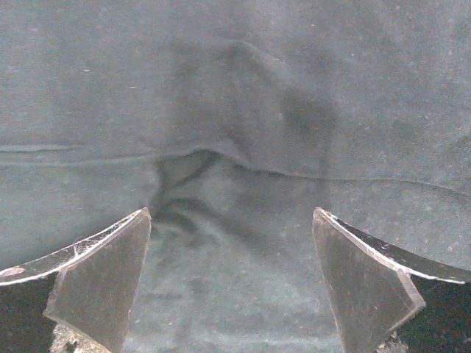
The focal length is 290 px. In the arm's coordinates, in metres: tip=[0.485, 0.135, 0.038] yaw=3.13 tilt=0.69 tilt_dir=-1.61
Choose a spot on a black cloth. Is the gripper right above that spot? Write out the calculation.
Black cloth: at (231, 117)
Where the gripper would land: (229, 206)
Gap right in the image ≈ 0.001 m
Gap up in the image ≈ 0.051 m
Image right, in the arm's axes = (cos(yaw), sin(yaw)) = (cos(3.13), sin(3.13)) = (-1.000, 0.012)
Image up, in the arm's axes = (-sin(yaw), cos(yaw)) = (-0.012, -1.000)
Move = gap right * image right + gap up * image up = 0.001 * (-1.000, 0.012) + 0.051 * (-0.012, -1.000) = (-0.002, -0.051) m
New position = tip + move = (0.485, 0.135) + (-0.002, -0.051) = (0.483, 0.084) m
Length of the move = sqrt((-0.002)^2 + (-0.051)^2) = 0.051 m
Lined up (within 0.02 m)? 0.051 >= 0.02, so no
